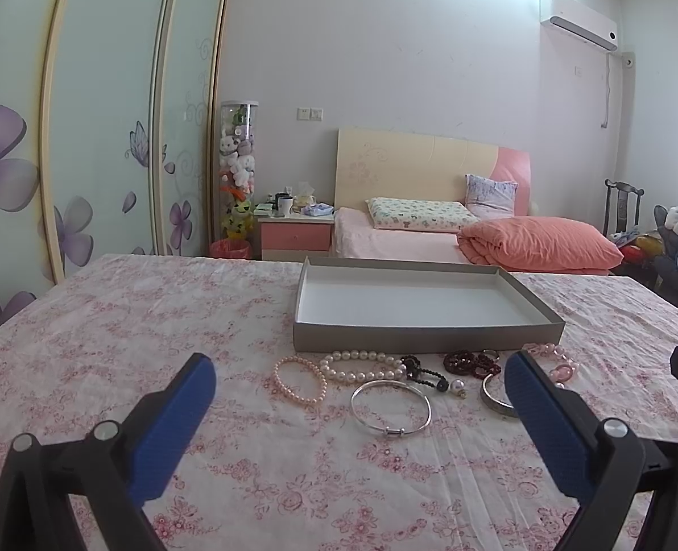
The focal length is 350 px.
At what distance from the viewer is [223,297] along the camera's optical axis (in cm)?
46.7

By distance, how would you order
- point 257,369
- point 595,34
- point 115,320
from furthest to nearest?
1. point 595,34
2. point 115,320
3. point 257,369

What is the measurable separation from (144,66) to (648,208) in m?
3.624

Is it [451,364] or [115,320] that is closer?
[451,364]

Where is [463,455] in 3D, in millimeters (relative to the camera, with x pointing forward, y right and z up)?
(236, 95, -143)

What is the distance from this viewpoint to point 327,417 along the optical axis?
0.908 feet

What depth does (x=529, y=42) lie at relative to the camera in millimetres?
2027

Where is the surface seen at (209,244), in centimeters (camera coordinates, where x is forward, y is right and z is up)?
(241.5, -94.6, 21.9)

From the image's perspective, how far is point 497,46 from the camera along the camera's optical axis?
2051 mm

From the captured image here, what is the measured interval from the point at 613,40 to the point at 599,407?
3460mm

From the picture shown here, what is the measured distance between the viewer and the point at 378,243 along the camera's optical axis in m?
1.748

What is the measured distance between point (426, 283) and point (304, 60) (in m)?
2.157

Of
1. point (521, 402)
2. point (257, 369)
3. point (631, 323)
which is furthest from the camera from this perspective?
point (631, 323)

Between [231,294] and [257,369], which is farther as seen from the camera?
[231,294]

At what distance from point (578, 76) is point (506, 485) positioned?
3.303m

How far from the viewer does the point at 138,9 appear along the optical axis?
3.107ft

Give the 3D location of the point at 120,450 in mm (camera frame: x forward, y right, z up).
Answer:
(61, -50, -40)

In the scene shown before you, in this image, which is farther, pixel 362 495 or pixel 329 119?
pixel 329 119

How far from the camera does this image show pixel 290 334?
0.398m

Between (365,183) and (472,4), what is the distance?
5.565ft

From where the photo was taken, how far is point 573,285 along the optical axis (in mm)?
583

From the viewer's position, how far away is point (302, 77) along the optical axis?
6.929 ft

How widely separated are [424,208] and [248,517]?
6.983 ft
